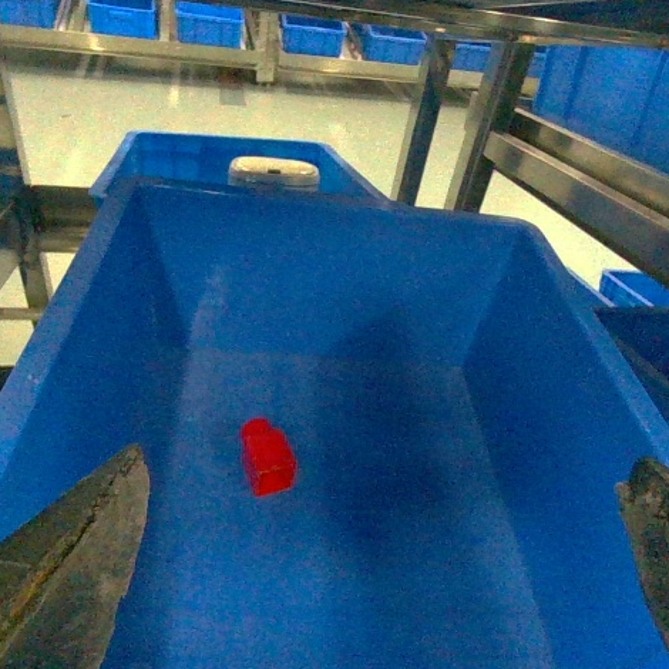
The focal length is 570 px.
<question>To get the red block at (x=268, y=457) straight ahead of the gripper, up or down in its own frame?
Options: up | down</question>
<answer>down</answer>
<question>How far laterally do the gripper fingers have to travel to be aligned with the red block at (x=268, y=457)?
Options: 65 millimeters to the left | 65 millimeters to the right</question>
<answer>65 millimeters to the left</answer>
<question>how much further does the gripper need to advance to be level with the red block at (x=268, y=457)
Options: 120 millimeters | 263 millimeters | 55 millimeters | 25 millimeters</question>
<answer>263 millimeters</answer>
